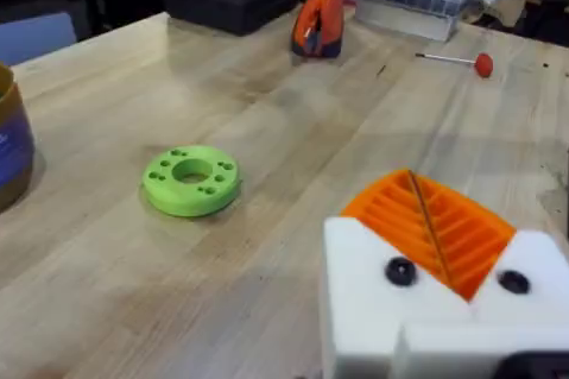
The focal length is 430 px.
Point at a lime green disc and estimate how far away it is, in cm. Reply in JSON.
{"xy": [190, 178], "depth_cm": 43.1}
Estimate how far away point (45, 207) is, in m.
0.386
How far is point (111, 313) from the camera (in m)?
0.310
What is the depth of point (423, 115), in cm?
58.2
